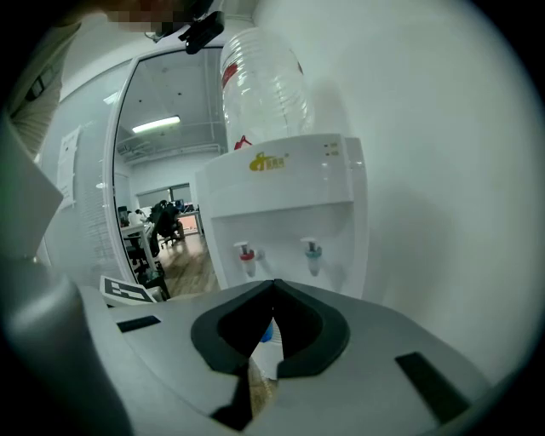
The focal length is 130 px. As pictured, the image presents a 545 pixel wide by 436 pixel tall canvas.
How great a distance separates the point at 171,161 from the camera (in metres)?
3.541

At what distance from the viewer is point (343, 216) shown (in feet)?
0.636

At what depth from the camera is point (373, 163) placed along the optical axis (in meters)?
0.275

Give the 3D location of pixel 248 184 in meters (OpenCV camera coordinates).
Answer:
(-0.038, -0.053, 0.198)

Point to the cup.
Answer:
(266,334)

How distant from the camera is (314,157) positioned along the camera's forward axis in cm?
17.0

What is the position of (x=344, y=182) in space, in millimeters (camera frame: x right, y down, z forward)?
(107, -52, 173)

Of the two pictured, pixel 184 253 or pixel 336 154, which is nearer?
pixel 336 154

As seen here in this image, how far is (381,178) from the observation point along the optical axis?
0.265 m

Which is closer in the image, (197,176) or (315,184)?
(315,184)

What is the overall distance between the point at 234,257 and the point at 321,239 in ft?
0.576

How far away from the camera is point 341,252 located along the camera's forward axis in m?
0.211

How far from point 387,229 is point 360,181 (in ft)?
0.701

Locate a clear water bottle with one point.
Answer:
[260, 81]

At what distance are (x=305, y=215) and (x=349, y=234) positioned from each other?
0.084 metres

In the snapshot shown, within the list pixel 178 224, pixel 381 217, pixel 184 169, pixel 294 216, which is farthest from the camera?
pixel 184 169

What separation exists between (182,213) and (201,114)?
294.8 centimetres

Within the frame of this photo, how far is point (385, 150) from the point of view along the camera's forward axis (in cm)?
23.4

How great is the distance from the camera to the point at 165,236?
2811mm
